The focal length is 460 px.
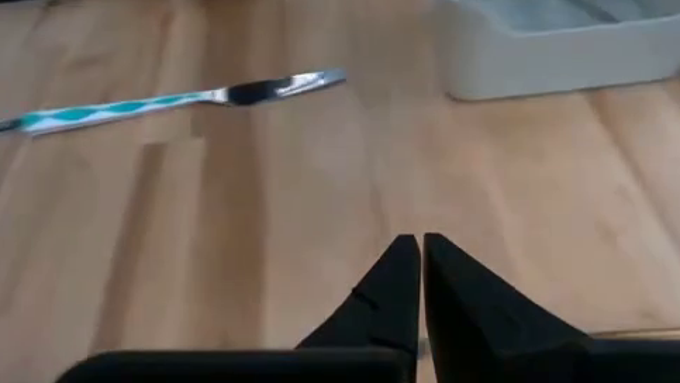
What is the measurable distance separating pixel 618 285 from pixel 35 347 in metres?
0.300

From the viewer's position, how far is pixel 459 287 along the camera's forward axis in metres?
0.074

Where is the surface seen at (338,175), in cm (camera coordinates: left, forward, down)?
(0.0, 29.0, -1.0)

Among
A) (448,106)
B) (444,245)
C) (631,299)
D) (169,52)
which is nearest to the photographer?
(444,245)

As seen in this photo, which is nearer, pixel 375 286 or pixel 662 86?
pixel 375 286

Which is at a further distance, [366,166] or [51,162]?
[51,162]

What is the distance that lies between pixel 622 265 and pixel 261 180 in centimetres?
21.5

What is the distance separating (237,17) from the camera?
41.0cm

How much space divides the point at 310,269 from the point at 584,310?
0.470 feet

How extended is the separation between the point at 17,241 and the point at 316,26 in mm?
263

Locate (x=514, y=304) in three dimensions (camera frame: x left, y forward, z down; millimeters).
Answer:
(-26, 68, 17)

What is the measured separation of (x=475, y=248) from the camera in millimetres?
249

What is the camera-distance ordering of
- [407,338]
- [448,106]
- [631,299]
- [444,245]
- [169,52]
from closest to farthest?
1. [407,338]
2. [444,245]
3. [631,299]
4. [448,106]
5. [169,52]

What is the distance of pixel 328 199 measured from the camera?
0.921 ft

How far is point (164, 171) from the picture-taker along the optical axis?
309mm

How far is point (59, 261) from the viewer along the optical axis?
0.275m

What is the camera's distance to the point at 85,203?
300 mm

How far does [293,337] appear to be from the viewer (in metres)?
0.232

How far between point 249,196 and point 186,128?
8.3 cm

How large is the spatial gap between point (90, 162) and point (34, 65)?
0.143m

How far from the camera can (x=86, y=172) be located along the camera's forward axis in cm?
31.5

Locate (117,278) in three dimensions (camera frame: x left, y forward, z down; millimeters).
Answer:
(123, 265, 48)

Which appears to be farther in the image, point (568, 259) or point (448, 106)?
point (448, 106)
